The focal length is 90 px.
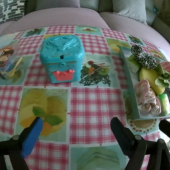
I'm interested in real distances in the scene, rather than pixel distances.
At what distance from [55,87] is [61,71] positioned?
50 millimetres

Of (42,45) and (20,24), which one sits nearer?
(42,45)

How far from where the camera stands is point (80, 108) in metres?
0.189

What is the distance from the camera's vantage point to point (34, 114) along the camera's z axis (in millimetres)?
167

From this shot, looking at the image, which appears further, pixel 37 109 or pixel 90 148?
pixel 37 109

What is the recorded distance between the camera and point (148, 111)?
174 mm

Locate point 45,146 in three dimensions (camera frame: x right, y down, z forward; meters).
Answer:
(-0.073, 0.115, 0.136)

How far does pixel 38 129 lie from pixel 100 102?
0.466 feet

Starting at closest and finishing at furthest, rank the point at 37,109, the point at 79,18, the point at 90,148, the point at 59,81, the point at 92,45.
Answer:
the point at 90,148, the point at 37,109, the point at 59,81, the point at 92,45, the point at 79,18

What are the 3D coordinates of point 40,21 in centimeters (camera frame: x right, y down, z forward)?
(-25.0, -38.8, 42.1)

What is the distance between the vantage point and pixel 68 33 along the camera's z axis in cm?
33.4

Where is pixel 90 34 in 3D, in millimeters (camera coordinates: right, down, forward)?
(26, -207, 344)

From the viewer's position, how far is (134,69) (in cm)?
24.7

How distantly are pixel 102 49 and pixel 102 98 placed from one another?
17.6 centimetres

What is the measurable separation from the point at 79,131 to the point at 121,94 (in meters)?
0.130

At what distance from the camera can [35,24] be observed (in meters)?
0.403

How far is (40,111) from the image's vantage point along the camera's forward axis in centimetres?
17.2

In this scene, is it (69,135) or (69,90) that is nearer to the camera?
(69,135)

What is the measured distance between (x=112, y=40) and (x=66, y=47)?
26.6 centimetres

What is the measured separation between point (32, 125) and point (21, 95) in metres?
0.143

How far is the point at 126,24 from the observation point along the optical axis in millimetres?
529

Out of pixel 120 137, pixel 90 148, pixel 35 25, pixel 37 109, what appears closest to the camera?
pixel 120 137

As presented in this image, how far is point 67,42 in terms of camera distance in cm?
15.7
